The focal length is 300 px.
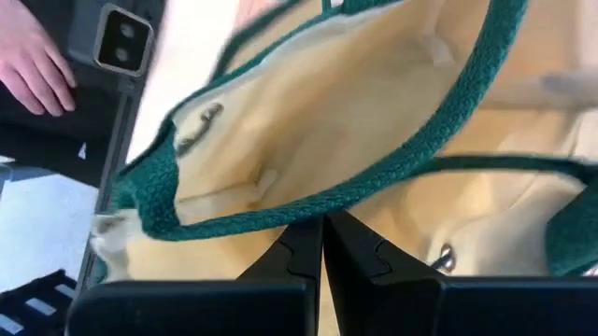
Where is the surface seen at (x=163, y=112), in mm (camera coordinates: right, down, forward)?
(-116, -46, 262)

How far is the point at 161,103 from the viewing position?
26.2cm

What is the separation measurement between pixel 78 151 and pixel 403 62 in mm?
614

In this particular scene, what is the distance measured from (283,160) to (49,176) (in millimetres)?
614

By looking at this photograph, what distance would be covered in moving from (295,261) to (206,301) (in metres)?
0.032

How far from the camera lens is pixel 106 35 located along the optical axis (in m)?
0.213

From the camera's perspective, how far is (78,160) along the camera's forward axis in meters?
0.573

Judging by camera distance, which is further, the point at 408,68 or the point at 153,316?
the point at 408,68

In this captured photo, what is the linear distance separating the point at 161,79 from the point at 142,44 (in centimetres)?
3.1

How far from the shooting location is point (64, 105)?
460 millimetres

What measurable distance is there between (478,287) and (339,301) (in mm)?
52

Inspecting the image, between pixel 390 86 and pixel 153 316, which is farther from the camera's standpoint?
pixel 390 86

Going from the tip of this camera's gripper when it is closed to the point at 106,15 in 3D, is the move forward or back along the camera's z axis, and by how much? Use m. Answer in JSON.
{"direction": "forward", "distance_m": 0.100}

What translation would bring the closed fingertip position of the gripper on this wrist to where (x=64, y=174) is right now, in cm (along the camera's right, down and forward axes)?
(-46.4, -0.2, 47.5)

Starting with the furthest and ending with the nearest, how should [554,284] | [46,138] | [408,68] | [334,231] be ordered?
1. [46,138]
2. [408,68]
3. [334,231]
4. [554,284]

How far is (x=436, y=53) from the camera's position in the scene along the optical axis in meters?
0.195

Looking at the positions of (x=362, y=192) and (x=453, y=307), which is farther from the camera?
(x=362, y=192)

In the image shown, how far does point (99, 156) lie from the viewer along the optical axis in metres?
0.559

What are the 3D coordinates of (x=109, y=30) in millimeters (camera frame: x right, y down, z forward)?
(-133, -96, 214)

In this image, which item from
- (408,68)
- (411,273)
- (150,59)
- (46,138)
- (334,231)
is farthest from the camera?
(46,138)

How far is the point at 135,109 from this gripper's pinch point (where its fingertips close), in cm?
23.1

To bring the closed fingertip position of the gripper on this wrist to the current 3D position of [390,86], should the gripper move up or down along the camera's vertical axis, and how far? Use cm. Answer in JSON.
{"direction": "up", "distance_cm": 7.2}

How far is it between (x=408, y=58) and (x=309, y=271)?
181 mm

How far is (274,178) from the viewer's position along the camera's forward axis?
8.67 inches

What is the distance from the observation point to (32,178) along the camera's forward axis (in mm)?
607

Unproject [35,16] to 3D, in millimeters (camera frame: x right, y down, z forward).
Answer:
(-360, -206, 414)

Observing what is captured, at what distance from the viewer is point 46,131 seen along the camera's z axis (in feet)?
1.789
